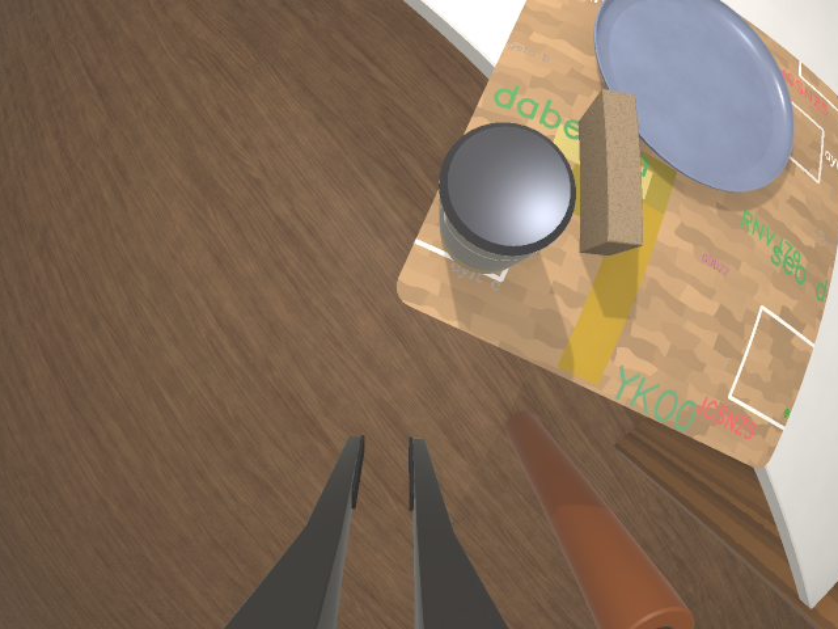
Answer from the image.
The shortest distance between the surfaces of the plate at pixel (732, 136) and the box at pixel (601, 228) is 1.0 cm.
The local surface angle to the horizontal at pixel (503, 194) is 0°.
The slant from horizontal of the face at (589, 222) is 90°.
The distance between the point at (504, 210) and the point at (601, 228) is 10.6 cm.
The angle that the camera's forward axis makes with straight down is 3°.
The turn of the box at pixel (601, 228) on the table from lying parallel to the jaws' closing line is 88°.
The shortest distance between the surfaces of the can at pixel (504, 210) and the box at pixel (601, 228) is 4.0 cm.
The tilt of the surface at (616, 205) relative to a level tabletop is 1°.
